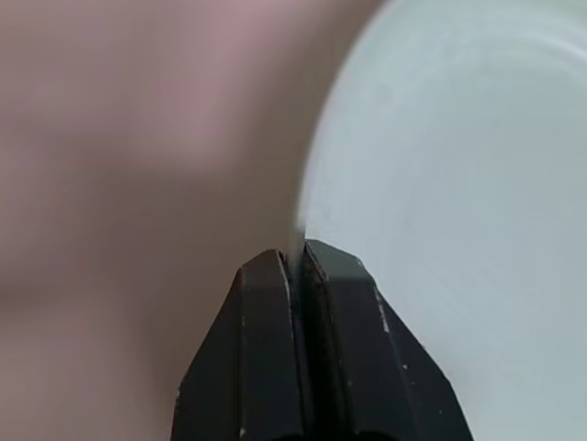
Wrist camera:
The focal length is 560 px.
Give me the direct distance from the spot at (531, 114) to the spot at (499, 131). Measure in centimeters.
1.5 centimeters
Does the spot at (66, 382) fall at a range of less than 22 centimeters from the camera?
Yes
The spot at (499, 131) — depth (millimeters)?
150 millimeters
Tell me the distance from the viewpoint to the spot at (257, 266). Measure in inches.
3.4 inches
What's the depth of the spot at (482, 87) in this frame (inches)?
5.9 inches
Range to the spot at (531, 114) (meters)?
0.158 meters
